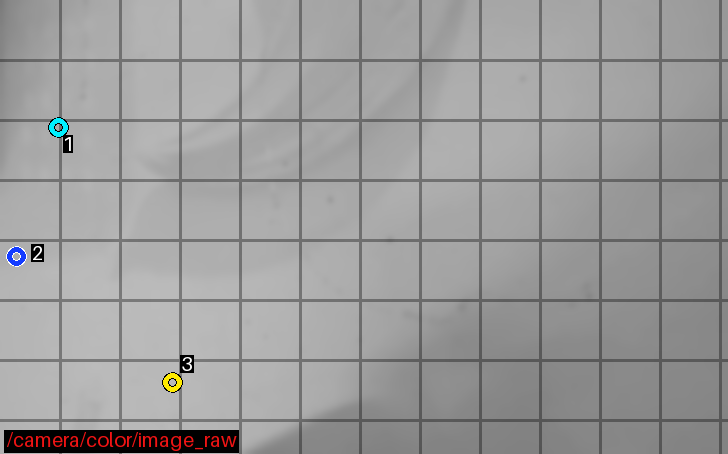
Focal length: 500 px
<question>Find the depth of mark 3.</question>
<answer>about 15.4 centimetres</answer>
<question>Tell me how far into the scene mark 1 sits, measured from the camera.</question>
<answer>about 19.9 centimetres</answer>
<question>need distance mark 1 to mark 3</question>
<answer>about 11.6 centimetres</answer>
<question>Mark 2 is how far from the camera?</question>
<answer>about 19.0 centimetres</answer>
